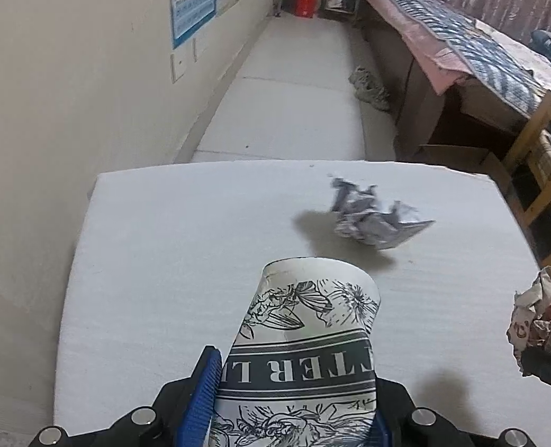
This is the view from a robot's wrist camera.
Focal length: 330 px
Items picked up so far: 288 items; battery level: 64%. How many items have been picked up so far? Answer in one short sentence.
So far, 288 items have been picked up.

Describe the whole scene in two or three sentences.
A gripper at the bottom of the view holds a white item printed with black floral drawings and lettering, above a white tabletop. A crumpled silvery piece lies on the table, and another crumpled item is partly visible at the right edge. Behind the table are a pale wall, a light floor and a surface draped with patterned fabric.

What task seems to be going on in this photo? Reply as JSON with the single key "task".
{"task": "picking up items from a tabletop with a gripper"}

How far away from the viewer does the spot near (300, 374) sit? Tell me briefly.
The camera is 8.7 cm from the spot near (300, 374).

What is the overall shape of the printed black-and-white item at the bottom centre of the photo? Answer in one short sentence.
It is roughly cylindrical, with a rounded end.

